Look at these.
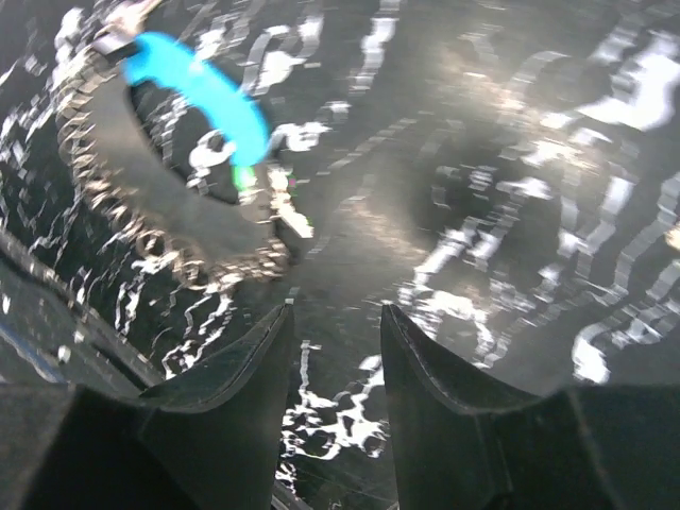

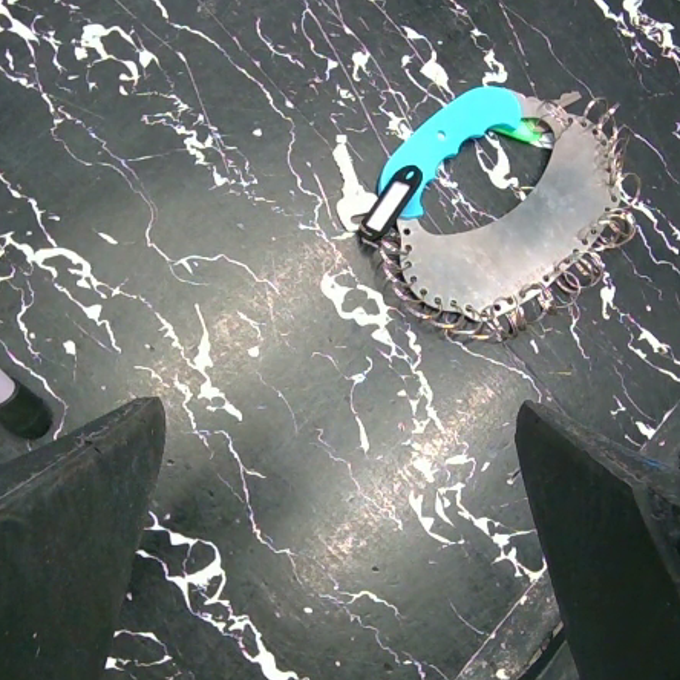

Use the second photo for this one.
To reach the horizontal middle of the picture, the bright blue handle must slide left.
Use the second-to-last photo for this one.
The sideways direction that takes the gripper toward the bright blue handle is left.
